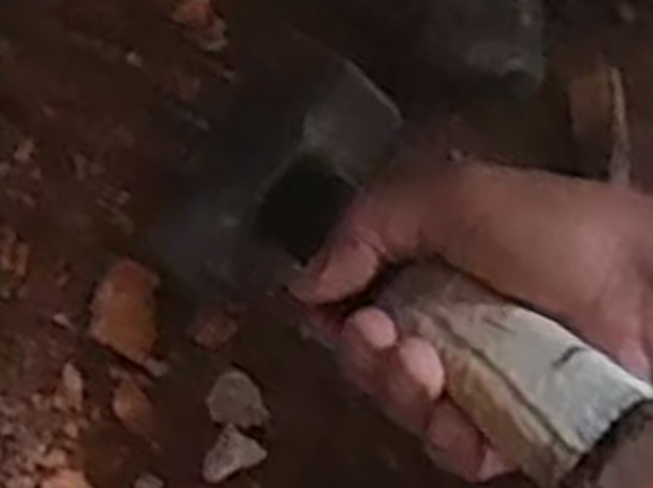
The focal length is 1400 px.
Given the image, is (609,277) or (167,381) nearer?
(609,277)

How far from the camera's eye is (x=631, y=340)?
413 mm

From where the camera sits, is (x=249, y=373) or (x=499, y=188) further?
(x=249, y=373)

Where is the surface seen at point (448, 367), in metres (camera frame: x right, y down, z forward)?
(0.036, 0.036, 0.423)

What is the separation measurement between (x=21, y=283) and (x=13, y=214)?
0.090 feet

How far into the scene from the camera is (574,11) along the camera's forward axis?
56.6 centimetres

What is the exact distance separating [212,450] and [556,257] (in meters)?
0.17

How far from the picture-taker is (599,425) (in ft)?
1.26

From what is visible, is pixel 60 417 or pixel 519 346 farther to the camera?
pixel 60 417

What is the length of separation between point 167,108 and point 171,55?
2.2cm

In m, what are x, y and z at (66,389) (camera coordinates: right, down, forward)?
(-0.098, 0.055, 0.524)

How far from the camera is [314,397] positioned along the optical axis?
0.53m

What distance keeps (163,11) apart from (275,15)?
0.150 ft

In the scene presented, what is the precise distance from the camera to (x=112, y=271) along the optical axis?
20.73 inches

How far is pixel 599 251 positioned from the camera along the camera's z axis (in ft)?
1.35

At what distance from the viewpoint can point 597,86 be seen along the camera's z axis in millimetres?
568

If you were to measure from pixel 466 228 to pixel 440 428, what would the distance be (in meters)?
0.06

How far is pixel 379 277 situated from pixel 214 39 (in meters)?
0.16

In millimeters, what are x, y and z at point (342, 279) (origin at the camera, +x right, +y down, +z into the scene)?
(5, 11, 452)

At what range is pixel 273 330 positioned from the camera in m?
0.53

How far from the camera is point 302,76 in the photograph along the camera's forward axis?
558 mm
